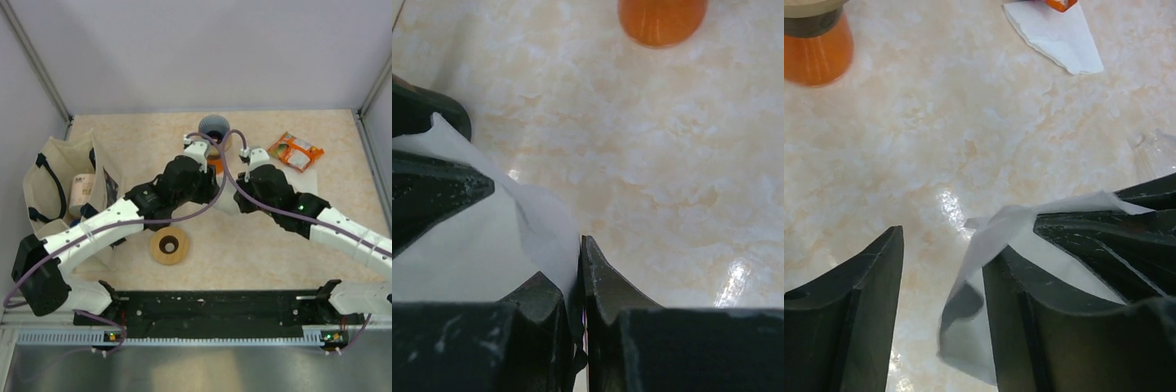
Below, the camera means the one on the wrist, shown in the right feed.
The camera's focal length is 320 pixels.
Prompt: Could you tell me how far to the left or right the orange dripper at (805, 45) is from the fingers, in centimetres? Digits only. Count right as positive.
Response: -11.6

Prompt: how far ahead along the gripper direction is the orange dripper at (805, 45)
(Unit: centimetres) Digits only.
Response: 18.8

